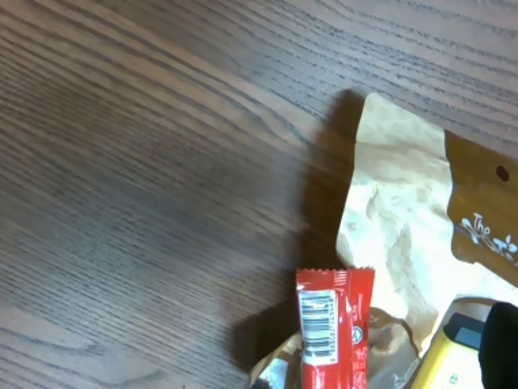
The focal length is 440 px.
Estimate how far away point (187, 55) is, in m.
0.208
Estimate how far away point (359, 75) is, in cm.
21.3
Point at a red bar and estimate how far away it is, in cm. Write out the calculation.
Position in the image: (334, 341)
Edge pixels: (301, 343), (367, 343)
Apparent size = 367 − 301 = 66 px
True size ≈ 2.9 cm
Depth = focal length × true size / apparent size = 440 × 2.9 / 66 = 19.3 cm
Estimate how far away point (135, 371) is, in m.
0.246
